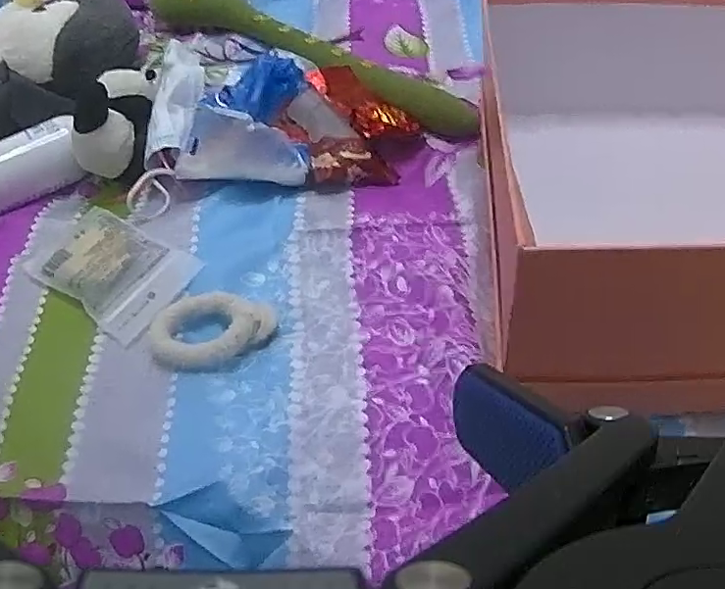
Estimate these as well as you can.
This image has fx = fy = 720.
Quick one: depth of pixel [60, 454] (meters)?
0.394 m
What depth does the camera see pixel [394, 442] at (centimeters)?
39.1 cm
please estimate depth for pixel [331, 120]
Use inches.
22.9 in
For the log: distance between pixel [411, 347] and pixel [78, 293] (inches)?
9.0 in
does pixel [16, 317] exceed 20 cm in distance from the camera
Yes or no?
yes
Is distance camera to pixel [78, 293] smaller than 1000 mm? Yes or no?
yes
